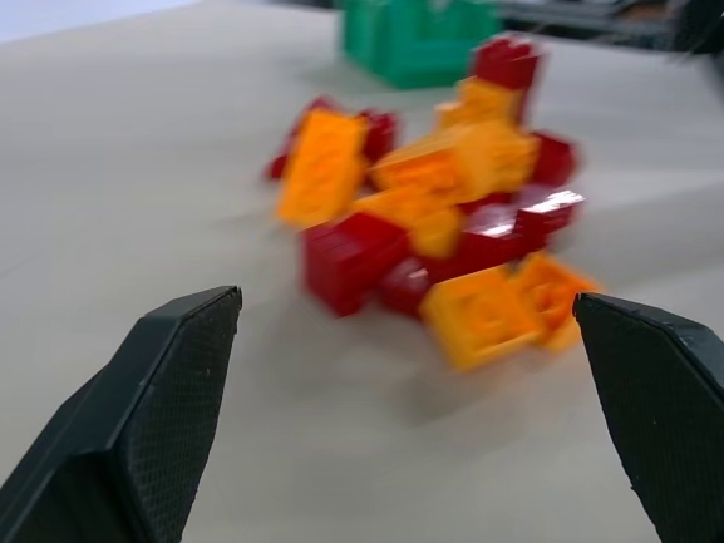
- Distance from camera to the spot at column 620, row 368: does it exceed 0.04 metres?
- yes
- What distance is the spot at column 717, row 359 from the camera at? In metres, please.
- It's 0.066 metres away.
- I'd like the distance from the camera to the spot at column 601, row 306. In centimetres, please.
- The camera is 8.9 centimetres from the spot at column 601, row 306.
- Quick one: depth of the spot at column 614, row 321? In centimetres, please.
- The spot at column 614, row 321 sits about 8.4 centimetres away.
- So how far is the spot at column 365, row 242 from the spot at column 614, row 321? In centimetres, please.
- Estimated: 13.3 centimetres.
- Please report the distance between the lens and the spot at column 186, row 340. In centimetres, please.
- About 7.4 centimetres.
